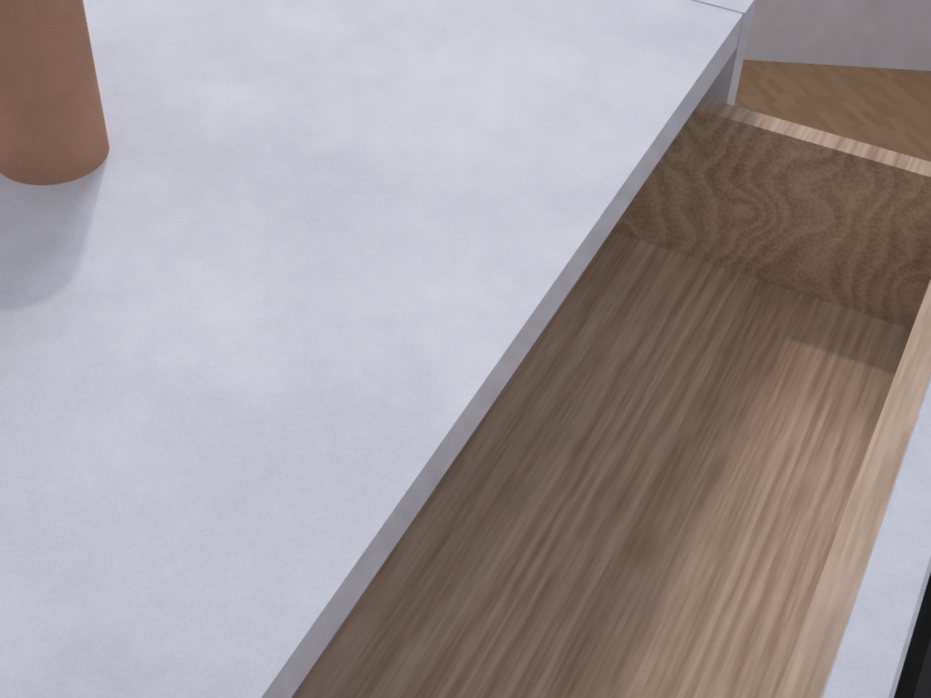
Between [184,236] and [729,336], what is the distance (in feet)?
0.621

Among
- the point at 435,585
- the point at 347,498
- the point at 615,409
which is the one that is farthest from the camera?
the point at 615,409

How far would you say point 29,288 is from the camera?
30.0cm

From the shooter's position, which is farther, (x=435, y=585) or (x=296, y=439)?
(x=435, y=585)

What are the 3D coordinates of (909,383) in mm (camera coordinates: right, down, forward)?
(111, 9, 327)

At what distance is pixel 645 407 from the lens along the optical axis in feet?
1.308

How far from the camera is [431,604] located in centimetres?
34.3

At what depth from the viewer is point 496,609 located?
1.125 ft

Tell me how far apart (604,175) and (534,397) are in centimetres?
8.6

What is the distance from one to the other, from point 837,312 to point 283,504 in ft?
0.797

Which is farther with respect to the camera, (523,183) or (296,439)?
(523,183)

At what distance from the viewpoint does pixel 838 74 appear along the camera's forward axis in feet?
9.312

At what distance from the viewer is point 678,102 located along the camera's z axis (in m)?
0.367

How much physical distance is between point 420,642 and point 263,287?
0.101 m

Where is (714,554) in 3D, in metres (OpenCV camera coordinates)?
(0.068, 0.057, 0.359)

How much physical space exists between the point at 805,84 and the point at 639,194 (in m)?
2.508

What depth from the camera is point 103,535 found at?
249 millimetres

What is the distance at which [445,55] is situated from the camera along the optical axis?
38.1cm

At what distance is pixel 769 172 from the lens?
41.7 cm

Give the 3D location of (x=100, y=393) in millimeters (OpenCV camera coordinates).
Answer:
(-77, 10, 277)

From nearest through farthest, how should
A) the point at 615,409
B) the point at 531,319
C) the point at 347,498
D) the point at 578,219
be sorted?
the point at 347,498
the point at 531,319
the point at 578,219
the point at 615,409

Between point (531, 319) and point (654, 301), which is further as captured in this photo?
point (654, 301)

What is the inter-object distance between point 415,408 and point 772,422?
0.159 meters
